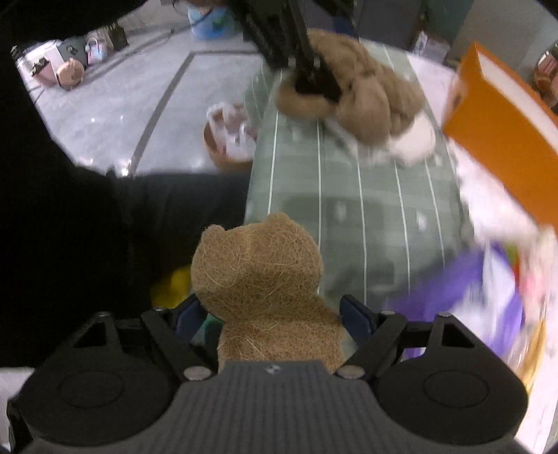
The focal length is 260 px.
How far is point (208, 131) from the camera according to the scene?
0.938m

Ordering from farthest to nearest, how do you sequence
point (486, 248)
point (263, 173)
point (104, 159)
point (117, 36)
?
point (117, 36)
point (104, 159)
point (263, 173)
point (486, 248)

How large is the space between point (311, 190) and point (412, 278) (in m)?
0.140

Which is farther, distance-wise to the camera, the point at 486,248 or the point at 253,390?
the point at 486,248

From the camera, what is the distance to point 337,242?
25.0 cm

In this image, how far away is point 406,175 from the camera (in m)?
0.284

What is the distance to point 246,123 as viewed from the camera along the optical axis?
35.57 inches

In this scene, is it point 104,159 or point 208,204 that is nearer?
point 208,204

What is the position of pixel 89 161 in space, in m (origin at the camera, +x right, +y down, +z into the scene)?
(-1.012, -0.394, 1.122)

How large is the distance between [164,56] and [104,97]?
0.540 m

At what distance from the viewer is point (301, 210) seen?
258 millimetres

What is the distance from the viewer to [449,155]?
0.984 ft

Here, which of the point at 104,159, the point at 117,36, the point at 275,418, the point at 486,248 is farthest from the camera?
the point at 117,36

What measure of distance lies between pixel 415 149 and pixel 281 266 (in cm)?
27.5

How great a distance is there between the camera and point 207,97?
4.216ft

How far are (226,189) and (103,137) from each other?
126.3 cm

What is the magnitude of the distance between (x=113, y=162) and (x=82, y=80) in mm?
1188

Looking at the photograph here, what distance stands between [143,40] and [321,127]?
236.3 cm

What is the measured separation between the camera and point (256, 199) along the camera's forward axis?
26.2 cm

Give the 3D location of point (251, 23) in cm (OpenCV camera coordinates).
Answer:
(-1.7, -14.4, 13.5)

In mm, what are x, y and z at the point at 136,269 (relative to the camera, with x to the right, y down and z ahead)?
(-214, 54, 361)

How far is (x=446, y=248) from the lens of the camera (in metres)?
0.253

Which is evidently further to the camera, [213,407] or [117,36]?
[117,36]
